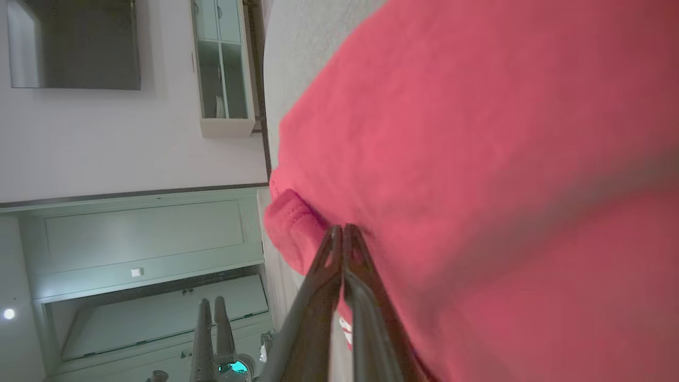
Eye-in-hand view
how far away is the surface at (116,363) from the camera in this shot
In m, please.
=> The camera is 2.495 m from the surface at (116,363).
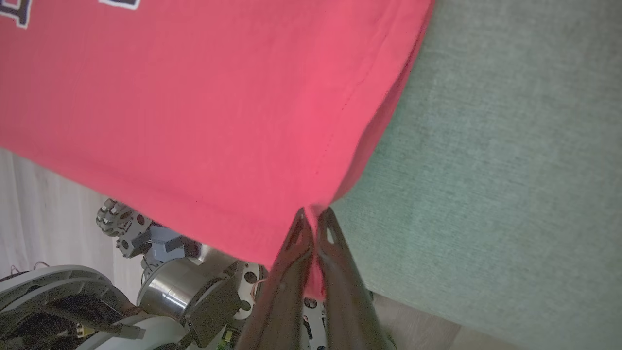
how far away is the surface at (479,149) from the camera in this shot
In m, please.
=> The camera is 0.101 m from the surface at (479,149).
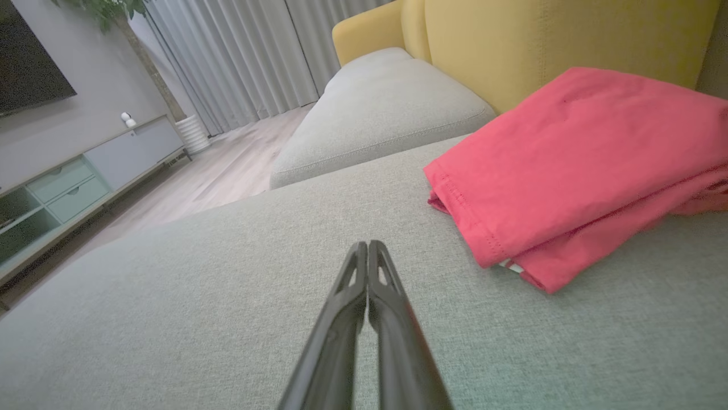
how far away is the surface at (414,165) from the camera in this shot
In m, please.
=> The camera is 0.357 m from the surface at (414,165).
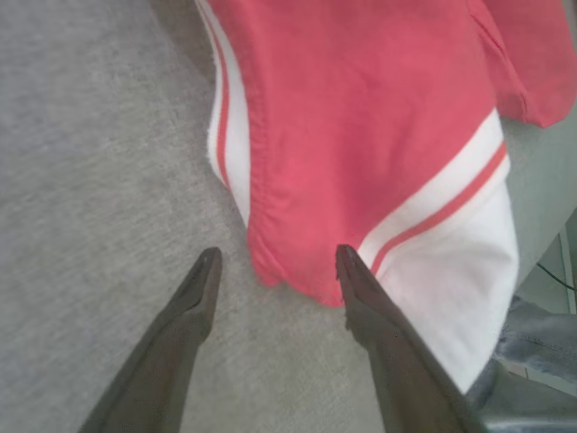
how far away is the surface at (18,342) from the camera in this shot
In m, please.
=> The camera is 0.078 m from the surface at (18,342).
